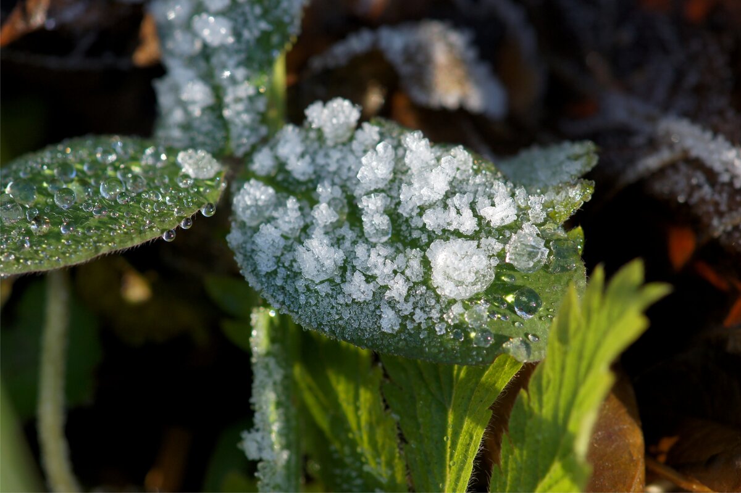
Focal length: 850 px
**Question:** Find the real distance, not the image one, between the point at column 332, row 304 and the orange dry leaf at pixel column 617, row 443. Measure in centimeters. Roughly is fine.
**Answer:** 3 centimeters.

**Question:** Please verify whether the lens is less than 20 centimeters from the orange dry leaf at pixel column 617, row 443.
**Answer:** Yes.

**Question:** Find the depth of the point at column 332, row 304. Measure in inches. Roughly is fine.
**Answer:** 3 inches.

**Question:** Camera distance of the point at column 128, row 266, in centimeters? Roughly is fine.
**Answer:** 12 centimeters.

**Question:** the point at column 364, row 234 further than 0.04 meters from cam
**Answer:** Yes.

